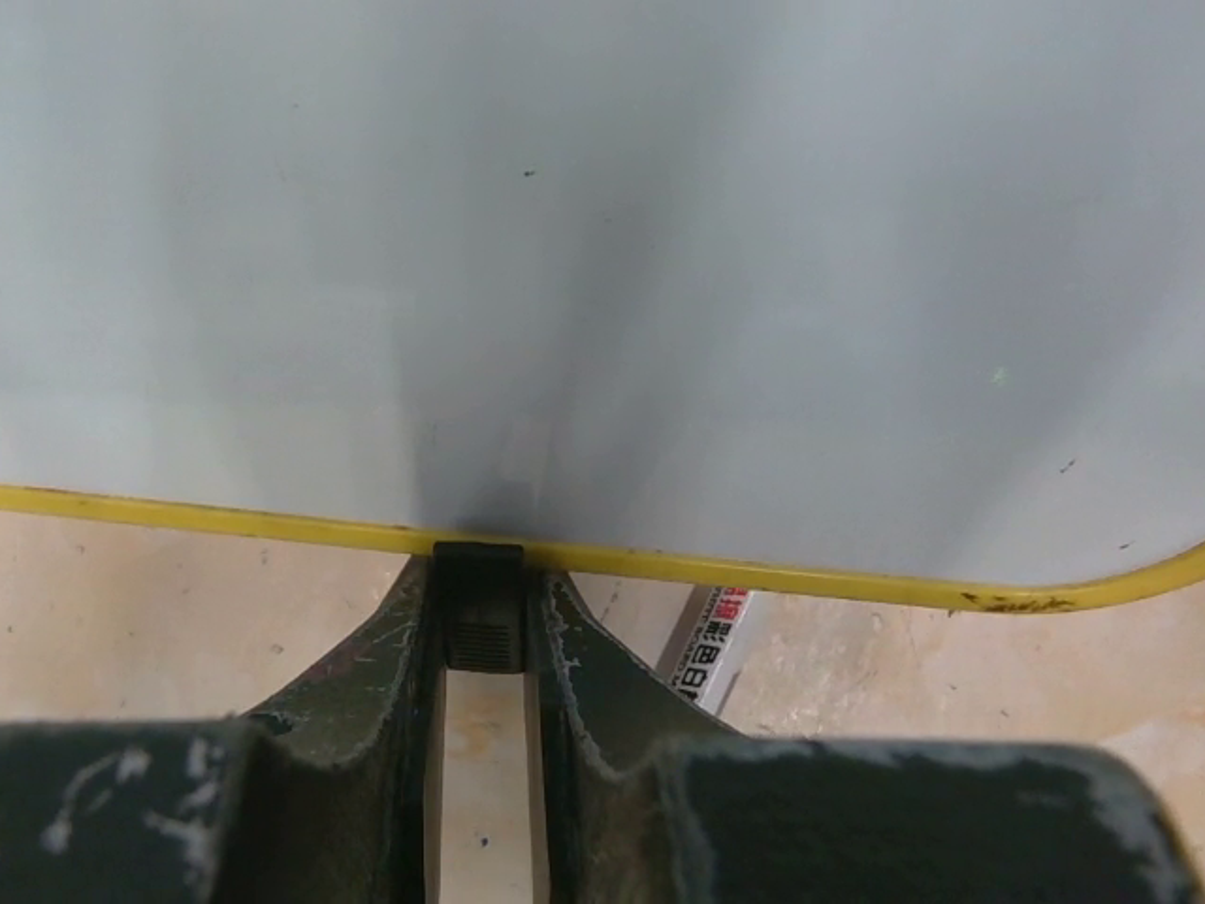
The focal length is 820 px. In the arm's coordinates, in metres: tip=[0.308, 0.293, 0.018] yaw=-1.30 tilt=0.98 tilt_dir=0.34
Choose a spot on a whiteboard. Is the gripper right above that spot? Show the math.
Whiteboard: pixel (799, 283)
Spot straight below the gripper: (492, 569)
Error right in the picture: about 0.039 m
Error up in the picture: about 0.033 m
Picture right, in the arm's axes = (cos(yaw), sin(yaw)) = (cos(-1.30), sin(-1.30)) = (0.267, -0.964)
Picture up, in the arm's axes = (-sin(yaw), cos(yaw)) = (0.964, 0.267)
Move = error right * picture right + error up * picture up = 0.039 * (0.267, -0.964) + 0.033 * (0.964, 0.267) = (0.042, -0.029) m
Goal = tip + move = (0.308, 0.293) + (0.042, -0.029) = (0.350, 0.264) m
Distance to move = sqrt(0.042^2 + (-0.029)^2) = 0.051 m
Lined up (within 0.02 m)? 0.051 >= 0.02, so no
